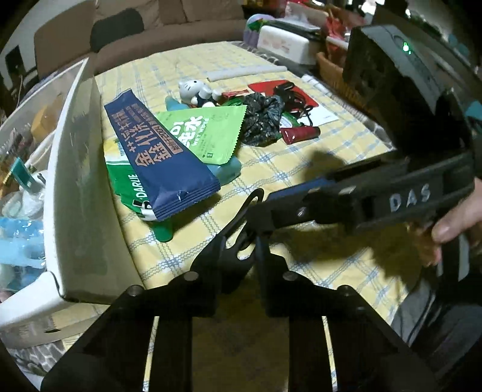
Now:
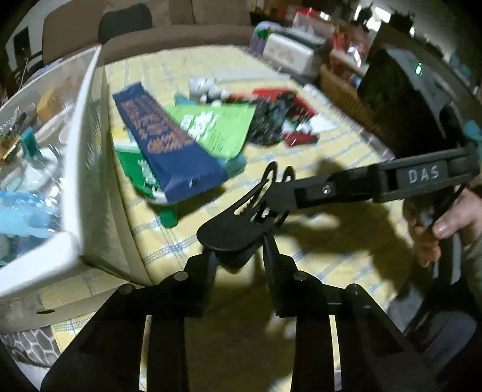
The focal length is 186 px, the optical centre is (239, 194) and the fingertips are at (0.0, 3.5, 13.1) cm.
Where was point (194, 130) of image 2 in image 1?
[184, 137]
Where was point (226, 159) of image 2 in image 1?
[217, 165]
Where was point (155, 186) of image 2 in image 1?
[145, 202]
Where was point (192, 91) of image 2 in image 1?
[182, 94]
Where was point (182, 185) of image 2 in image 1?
[171, 200]
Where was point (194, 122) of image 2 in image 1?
[184, 129]
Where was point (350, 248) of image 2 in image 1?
[356, 251]
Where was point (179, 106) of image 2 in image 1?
[170, 111]
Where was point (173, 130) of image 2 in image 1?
[162, 139]
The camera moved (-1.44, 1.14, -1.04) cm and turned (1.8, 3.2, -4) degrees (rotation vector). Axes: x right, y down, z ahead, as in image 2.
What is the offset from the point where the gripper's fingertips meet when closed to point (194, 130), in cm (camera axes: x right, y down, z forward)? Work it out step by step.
Same point in image 1: (184, 137)
Lens distortion: small
With the camera's turn undone = (184, 137) rotated by (-1.8, -3.2, 4) degrees = (177, 138)
Parallax in x = 177 - 194 = -17 px
Pixels from centre = 177 - 239 = -62 px
Depth = (focal length * move right - pixels from centre * move ahead) / parallax = (186 * (-1.44) - (-62) * (-1.04)) / (-17) = (-267.84 - 64.48) / (-17) = -332.32 / (-17) = 19.5 cm
Right of the camera ~ -5.0 cm
Down from the camera ~ -7.2 cm
Offset = (right, down, depth) - fingertips = (-5.0, -7.2, 19.5) - (0.0, 3.5, 13.1) = (-5.0, -10.7, 6.4) cm
If I closed now, would that point be between the fingertips? no
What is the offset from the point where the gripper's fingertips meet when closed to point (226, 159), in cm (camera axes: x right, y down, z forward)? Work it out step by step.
Same point in image 1: (217, 165)
Lens distortion: small
With the camera's turn undone = (217, 165) rotated by (-1.8, -3.2, 4) degrees = (208, 169)
Parallax in x = 208 - 226 = -18 px
Pixels from centre = 208 - 239 = -31 px
Depth = (focal length * move right - pixels from centre * move ahead) / parallax = (186 * (-1.44) - (-31) * (-1.04)) / (-18) = (-267.84 - 32.24) / (-18) = -300.08 / (-18) = 16.7 cm
Right of the camera = (x - centre x) * depth / focal length = (226 - 239) * 16.7 / 186 = -1.2 cm
Down from the camera = (y - centre y) * depth / focal length = (159 - 194) * 16.7 / 186 = -3.1 cm
Offset = (right, down, depth) - fingertips = (-1.2, -3.1, 16.7) - (0.0, 3.5, 13.1) = (-1.2, -6.6, 3.6) cm
If I closed now, would that point be between the fingertips? no
